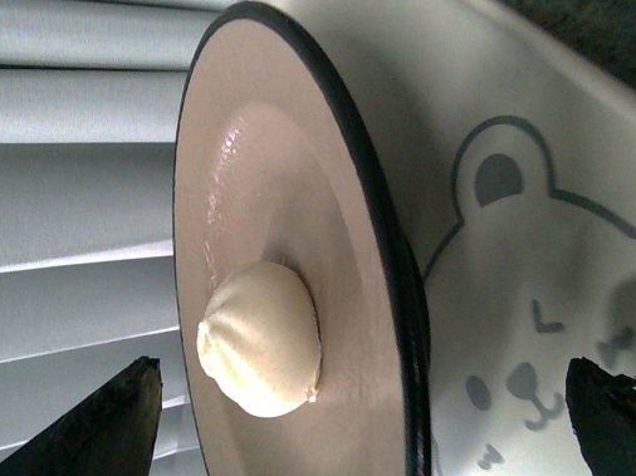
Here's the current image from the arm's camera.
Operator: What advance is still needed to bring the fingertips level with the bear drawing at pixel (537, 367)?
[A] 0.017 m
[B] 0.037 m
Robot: [A] 0.017 m
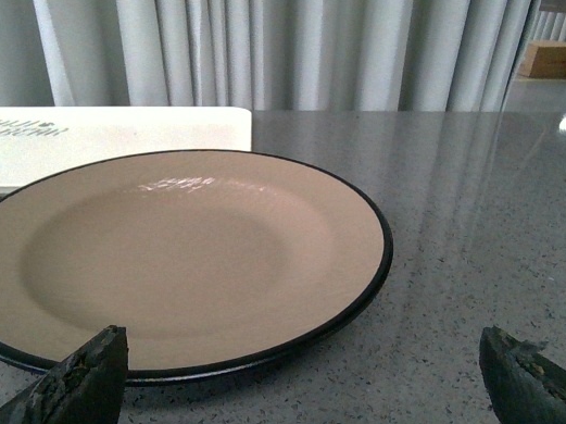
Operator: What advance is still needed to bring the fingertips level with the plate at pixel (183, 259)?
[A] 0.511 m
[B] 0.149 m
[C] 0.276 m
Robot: [B] 0.149 m
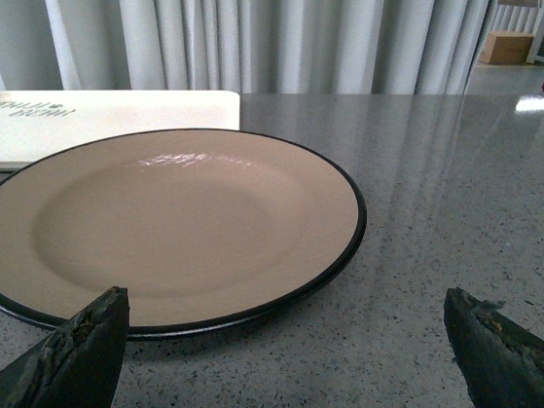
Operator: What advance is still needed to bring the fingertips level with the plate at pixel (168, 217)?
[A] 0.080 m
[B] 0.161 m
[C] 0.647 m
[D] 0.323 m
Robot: [B] 0.161 m
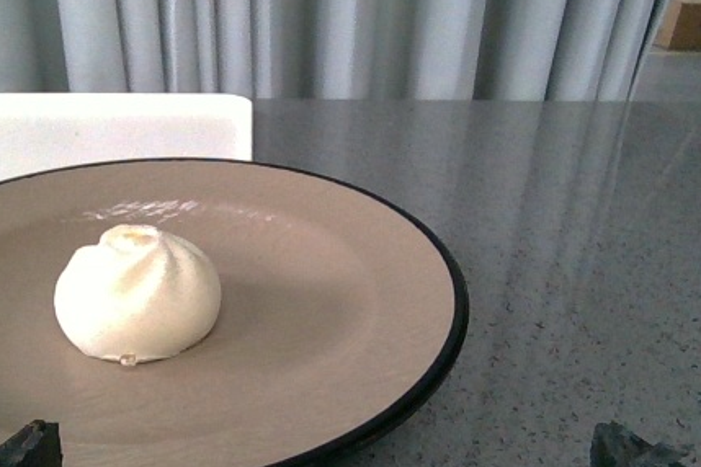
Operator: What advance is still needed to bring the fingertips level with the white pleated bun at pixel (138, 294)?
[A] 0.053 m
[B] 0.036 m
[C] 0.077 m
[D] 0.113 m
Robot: [D] 0.113 m
